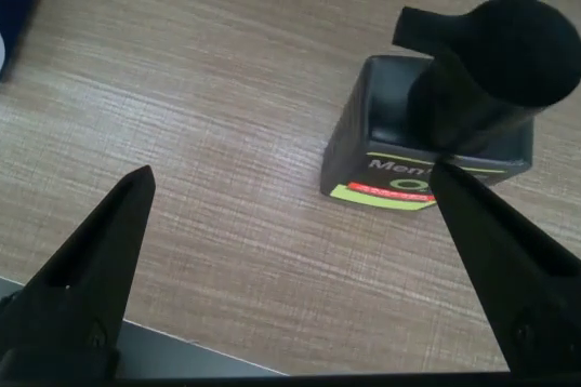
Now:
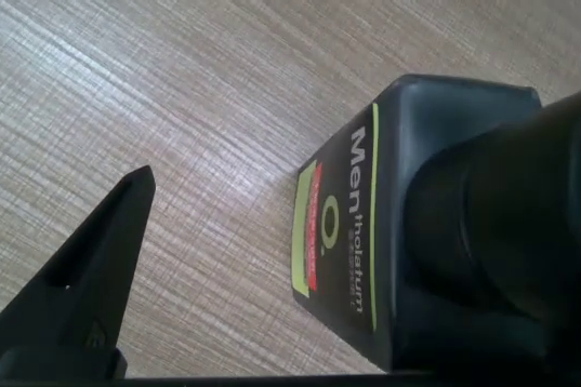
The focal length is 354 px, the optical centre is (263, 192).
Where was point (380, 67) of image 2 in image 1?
[359, 37]
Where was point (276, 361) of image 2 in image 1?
[339, 271]
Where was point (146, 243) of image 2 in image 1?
[223, 210]
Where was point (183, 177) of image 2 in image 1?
[236, 159]
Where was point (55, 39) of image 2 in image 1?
[130, 94]
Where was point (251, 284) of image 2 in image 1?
[305, 220]
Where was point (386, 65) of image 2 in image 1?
[363, 34]
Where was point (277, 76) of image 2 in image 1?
[282, 69]
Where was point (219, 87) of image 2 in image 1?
[243, 90]
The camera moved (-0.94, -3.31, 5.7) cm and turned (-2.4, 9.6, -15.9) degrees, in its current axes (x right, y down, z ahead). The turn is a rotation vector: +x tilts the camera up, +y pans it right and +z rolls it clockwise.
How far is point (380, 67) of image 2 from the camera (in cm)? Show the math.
Same point in image 1: (359, 37)
Lens distortion: small
Without the rotation = (359, 37) rotated by (2.4, -9.6, 15.9) degrees = (339, 50)
Parallax in x = 339 − 380 = -41 px
Pixels from centre = 339 − 263 = 76 px
Depth = (focal length × move right − pixels from centre × move ahead) ÷ parallax = (354 × (-0.94) − 76 × 5.7) ÷ (-41) = (-332.76 − 433.2) ÷ (-41) = -765.96 ÷ (-41) = 18.7 cm
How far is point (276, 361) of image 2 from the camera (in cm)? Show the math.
Same point in image 1: (339, 271)
Lens distortion: small
Without the rotation = (339, 271) rotated by (2.4, -9.6, 15.9) degrees = (257, 264)
Parallax in y = 264 − 361 = -97 px
Pixels from centre = 264 − 192 = 72 px
Depth = (focal length × move down − pixels from centre × move ahead) ÷ parallax = (354 × (-3.31) − 72 × 5.7) ÷ (-97) = (-1171.74 − 410.4) ÷ (-97) = -1582.14 ÷ (-97) = 16.3 cm
